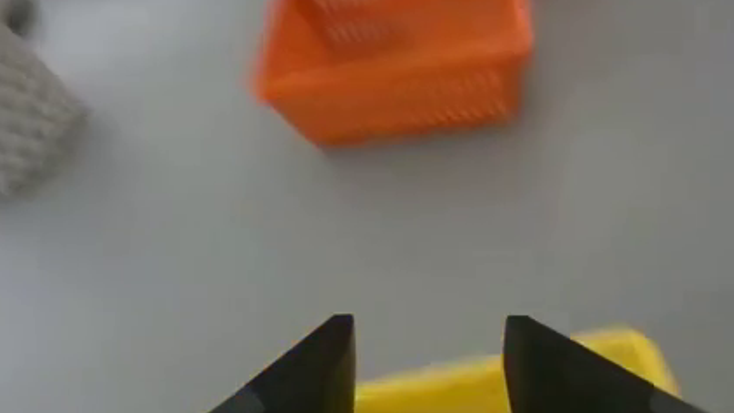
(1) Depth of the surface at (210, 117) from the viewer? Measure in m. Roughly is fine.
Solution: Its depth is about 0.44 m.
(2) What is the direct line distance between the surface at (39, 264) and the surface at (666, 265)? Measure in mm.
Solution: About 412 mm.
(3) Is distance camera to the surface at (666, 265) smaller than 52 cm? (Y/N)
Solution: Y.
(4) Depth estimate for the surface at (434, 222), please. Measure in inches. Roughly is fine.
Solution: 13 in or so.
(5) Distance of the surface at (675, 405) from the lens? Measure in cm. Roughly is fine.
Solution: Looks like 7 cm.
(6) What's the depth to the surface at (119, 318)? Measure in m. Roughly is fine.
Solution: It's roughly 0.36 m from the lens.
